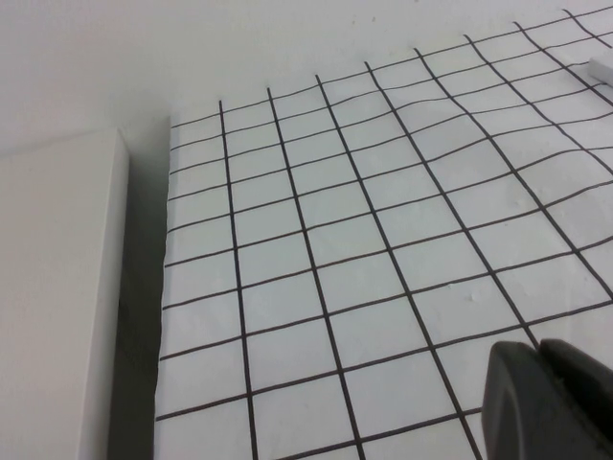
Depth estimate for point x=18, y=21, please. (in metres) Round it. 0.51 metres
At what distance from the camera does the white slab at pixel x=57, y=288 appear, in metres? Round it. 0.41 metres
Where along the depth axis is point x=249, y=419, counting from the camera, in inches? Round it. 12 inches
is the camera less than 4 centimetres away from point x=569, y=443 no
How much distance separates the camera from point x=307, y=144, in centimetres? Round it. 49 centimetres
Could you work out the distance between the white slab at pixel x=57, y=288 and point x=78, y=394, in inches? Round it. 4 inches
